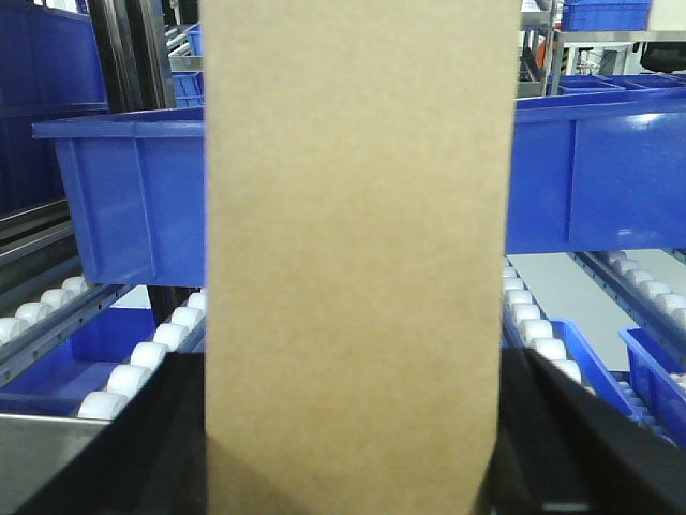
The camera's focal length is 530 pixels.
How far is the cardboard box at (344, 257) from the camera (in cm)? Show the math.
True size ≈ 4.6 cm
Opposite edges: (207, 257), (503, 257)
Size in the image = 503 − 207 = 296 px
Distance = focal length × true size ÷ size in the image = 530 × 4.6 ÷ 296 = 8.2 cm
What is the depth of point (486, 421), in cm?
8.5
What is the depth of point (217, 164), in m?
0.081
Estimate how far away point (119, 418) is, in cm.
8.4
